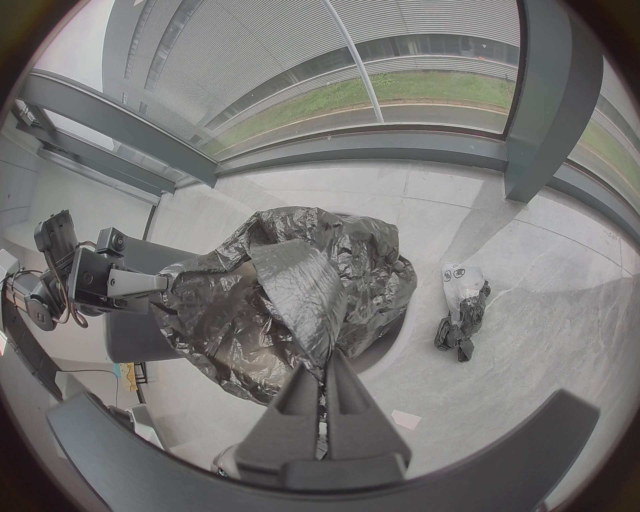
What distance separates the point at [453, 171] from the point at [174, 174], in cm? Estimated: 234.1 cm.
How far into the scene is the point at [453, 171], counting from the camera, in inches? Maybe 13.8 in.
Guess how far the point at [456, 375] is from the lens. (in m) 0.266 m from the camera.
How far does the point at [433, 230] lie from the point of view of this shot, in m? Roughly 0.361 m.
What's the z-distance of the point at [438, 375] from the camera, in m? Somewhere near 0.285 m.
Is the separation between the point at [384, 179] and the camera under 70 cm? Yes
